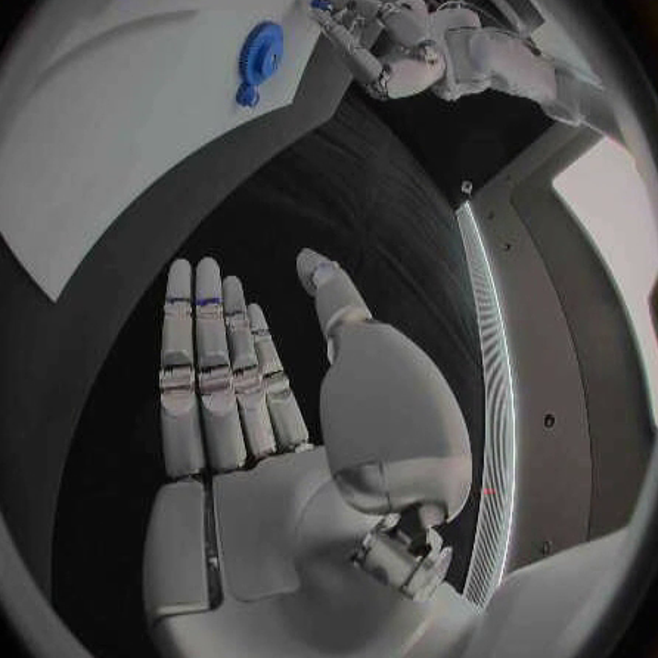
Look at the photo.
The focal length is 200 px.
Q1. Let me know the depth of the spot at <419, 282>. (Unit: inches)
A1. around 45.1 inches

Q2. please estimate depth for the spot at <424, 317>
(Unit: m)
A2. around 1.062 metres

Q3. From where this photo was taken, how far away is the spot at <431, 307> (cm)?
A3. around 115.1 centimetres

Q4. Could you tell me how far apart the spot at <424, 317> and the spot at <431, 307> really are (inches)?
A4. around 5.7 inches

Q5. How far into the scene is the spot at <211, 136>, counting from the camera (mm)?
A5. around 154 millimetres

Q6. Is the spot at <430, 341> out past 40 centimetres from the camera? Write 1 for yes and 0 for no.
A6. 1

